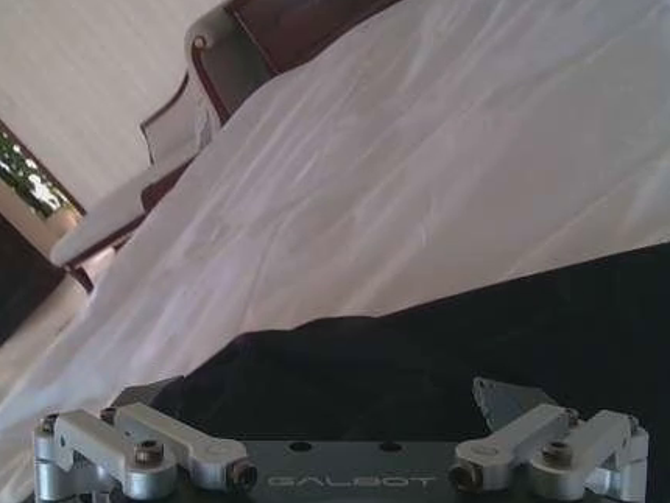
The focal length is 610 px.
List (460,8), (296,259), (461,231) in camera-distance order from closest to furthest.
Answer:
(461,231)
(296,259)
(460,8)

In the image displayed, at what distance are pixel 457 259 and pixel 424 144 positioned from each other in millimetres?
204

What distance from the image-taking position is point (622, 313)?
289 millimetres

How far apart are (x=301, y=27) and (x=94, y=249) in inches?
69.05

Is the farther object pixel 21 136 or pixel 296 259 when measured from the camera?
pixel 21 136

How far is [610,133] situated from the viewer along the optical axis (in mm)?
426

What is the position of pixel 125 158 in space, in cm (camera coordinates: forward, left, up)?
(395.3, 137.8, 61.6)

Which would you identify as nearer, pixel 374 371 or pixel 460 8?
pixel 374 371

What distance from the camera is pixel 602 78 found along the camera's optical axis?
484 mm

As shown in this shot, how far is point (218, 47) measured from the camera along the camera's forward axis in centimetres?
284.0

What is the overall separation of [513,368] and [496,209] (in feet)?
0.536

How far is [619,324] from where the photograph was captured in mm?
285

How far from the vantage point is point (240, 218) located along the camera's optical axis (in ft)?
2.587

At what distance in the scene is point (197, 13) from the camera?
131.24 inches

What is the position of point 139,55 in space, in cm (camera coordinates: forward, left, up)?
(353.1, 115.0, 115.8)

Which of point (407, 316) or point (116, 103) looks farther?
point (116, 103)

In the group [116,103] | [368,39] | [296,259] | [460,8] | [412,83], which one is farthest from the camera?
[116,103]

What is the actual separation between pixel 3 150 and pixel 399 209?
4587 millimetres

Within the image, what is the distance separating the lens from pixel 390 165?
0.600 meters

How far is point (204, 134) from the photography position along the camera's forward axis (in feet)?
10.004

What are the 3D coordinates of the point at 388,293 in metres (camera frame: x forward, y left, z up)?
(0.429, -0.037, -0.029)

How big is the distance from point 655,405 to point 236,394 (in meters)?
0.221

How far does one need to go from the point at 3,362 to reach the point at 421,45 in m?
3.775
